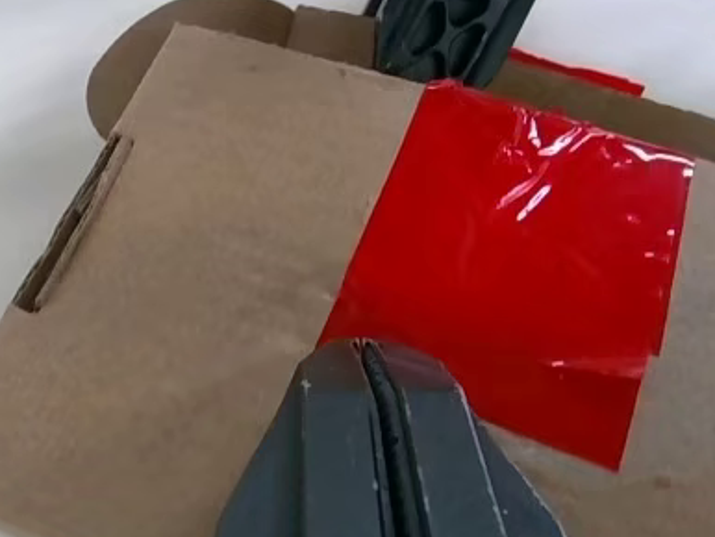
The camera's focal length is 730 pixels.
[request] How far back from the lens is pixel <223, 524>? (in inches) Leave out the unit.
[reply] 2.5
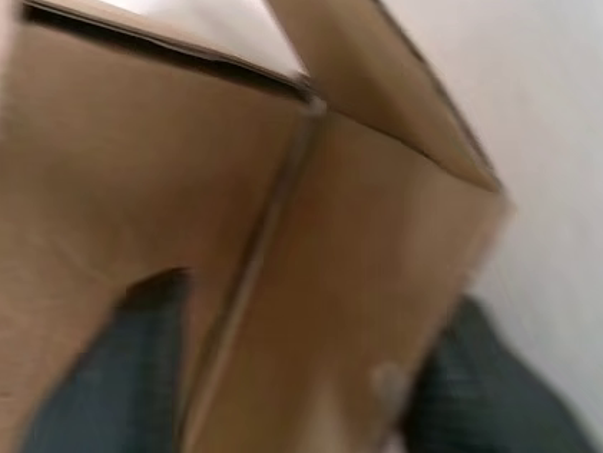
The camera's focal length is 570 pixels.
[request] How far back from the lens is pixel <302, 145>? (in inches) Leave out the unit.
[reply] 4.2
